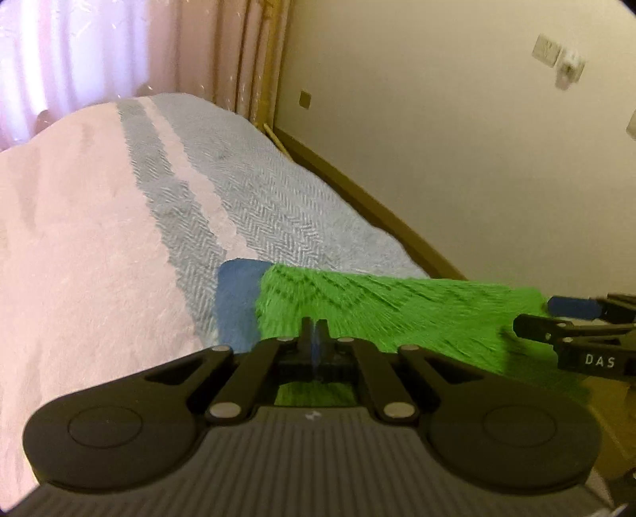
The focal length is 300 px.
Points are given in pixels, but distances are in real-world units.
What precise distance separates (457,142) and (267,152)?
2.624 ft

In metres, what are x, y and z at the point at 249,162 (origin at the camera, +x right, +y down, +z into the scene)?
(-0.113, -0.162, 0.506)

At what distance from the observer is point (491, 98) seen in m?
0.800

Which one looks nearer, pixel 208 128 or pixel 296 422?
pixel 296 422

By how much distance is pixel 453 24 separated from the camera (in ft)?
2.443

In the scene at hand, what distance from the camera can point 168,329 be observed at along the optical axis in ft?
0.892

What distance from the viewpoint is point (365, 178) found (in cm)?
145.3

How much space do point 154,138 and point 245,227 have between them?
31.7 cm

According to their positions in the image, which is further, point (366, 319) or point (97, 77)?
point (97, 77)

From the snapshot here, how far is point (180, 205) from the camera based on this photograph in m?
0.377

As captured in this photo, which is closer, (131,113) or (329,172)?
(131,113)

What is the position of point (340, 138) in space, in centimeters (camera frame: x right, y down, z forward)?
(13.4, -58.8, 145.7)

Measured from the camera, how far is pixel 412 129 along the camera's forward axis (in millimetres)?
1121

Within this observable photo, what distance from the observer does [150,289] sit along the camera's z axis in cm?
29.1

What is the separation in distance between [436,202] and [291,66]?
1.074 metres

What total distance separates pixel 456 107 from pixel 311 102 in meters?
0.813

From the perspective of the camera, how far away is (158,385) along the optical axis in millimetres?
65
